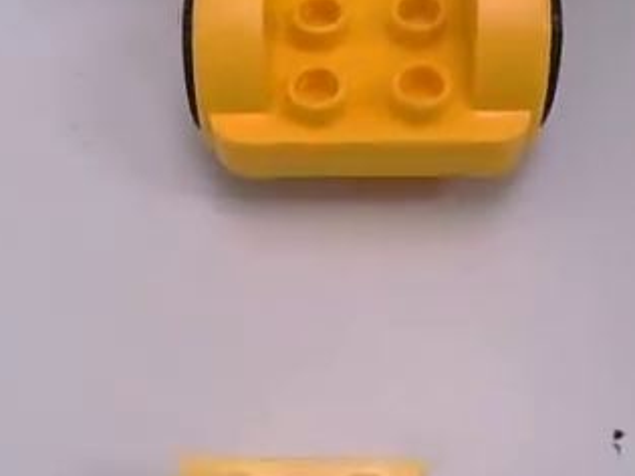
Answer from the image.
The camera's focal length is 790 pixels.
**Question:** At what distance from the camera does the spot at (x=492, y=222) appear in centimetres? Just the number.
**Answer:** 13.9

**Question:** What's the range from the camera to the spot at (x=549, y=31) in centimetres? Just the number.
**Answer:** 12.4

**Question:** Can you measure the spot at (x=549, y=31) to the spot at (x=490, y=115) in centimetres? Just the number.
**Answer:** 1.5

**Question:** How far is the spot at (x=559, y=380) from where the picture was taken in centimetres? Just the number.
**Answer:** 12.4

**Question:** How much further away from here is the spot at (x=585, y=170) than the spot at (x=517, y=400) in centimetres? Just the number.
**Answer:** 2.2

